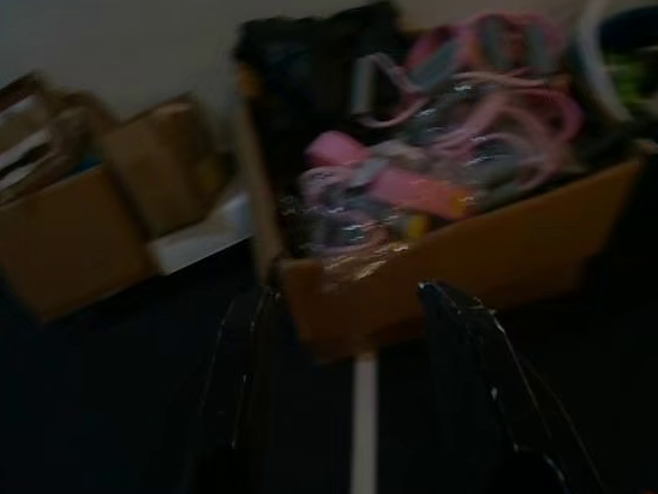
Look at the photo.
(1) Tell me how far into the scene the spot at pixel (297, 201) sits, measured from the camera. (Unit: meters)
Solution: Roughly 0.673 m from the viewpoint.
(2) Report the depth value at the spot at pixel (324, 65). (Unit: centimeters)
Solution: 72.5 cm, roughly.
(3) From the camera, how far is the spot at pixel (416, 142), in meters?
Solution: 0.697 m, roughly.
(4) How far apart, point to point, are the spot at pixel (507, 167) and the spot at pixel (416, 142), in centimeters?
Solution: I get 13.4 cm.
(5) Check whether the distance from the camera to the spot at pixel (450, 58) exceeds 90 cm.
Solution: Nope
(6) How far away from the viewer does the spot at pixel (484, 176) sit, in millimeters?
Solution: 625 mm from the camera.
